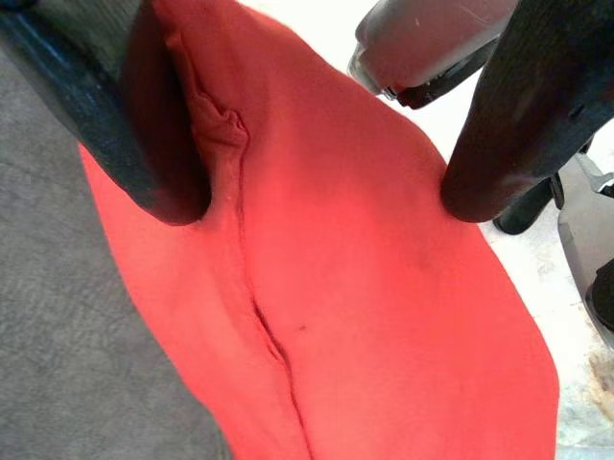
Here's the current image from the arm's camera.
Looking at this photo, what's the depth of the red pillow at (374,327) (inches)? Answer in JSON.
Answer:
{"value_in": 3.8}
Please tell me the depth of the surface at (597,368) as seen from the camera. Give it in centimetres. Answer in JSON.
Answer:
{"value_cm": 71.2}
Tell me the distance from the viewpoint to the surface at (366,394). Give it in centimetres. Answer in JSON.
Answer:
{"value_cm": 9.7}
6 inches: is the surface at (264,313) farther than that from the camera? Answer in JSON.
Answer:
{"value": false}
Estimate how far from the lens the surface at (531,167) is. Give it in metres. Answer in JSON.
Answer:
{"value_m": 0.075}
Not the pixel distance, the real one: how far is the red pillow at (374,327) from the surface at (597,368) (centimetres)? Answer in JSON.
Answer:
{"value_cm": 83.8}
